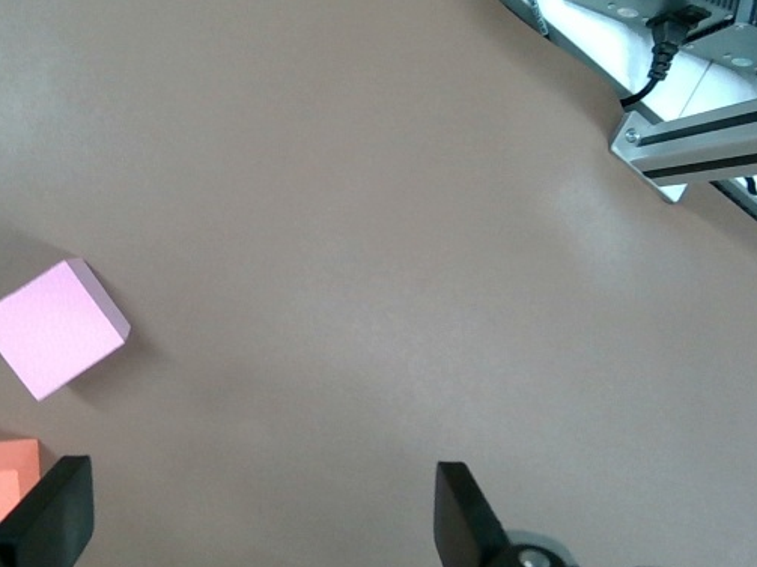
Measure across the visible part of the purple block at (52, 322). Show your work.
Physical span ≈ 5.8 cm
Edge pixels: (27, 285), (83, 369)
Span in the image = √((83 − 27)² + (369 − 285)²) = 101 px
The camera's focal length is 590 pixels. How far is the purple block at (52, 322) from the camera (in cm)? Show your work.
Distance from the camera = focal length × physical span / span in the image = 590 × 5.8 / 101 = 33.9 cm
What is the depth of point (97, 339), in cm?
34.4
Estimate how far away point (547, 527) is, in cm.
48.6
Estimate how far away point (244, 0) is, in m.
0.417
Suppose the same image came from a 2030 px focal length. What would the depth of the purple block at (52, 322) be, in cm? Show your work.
Distance from the camera = focal length × physical span / span in the image = 2030 × 5.8 / 101 = 116.6 cm
